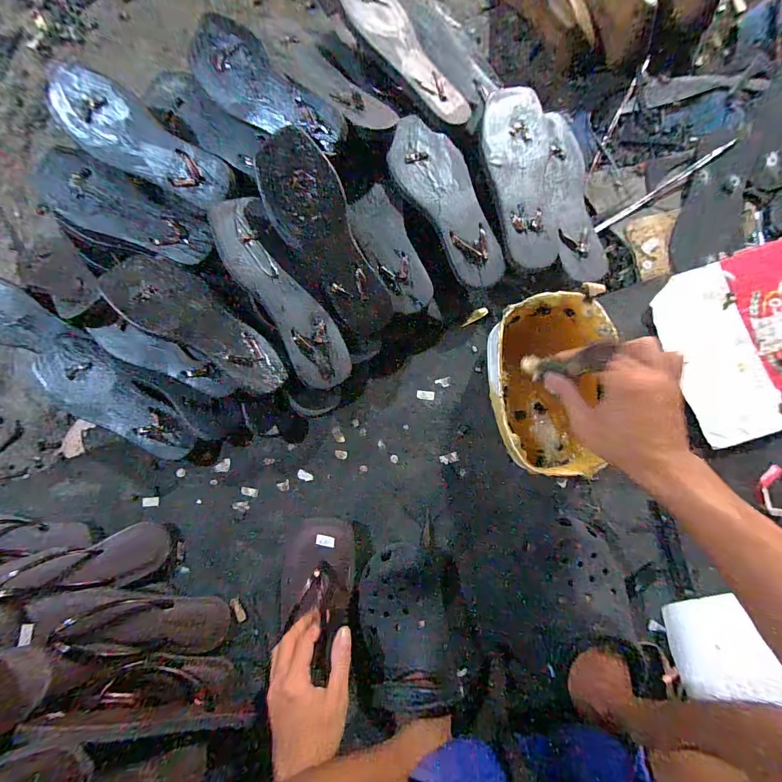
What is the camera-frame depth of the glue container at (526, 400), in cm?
44.8
